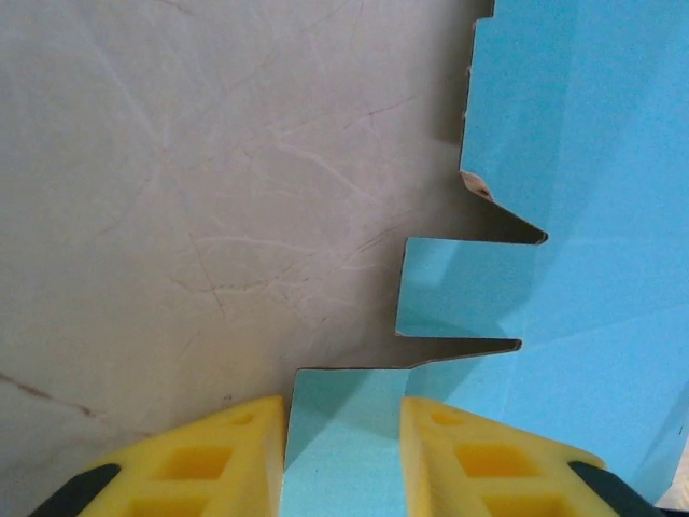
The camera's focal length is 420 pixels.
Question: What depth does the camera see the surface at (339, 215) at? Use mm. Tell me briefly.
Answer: Maybe 91 mm.

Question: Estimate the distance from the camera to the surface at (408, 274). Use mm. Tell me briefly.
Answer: I'd estimate 98 mm.

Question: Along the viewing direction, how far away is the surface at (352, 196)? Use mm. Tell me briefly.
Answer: Depth: 91 mm.

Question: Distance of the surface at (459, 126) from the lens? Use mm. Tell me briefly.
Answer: About 107 mm from the camera.

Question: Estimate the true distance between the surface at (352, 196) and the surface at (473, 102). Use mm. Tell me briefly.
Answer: Close to 34 mm.

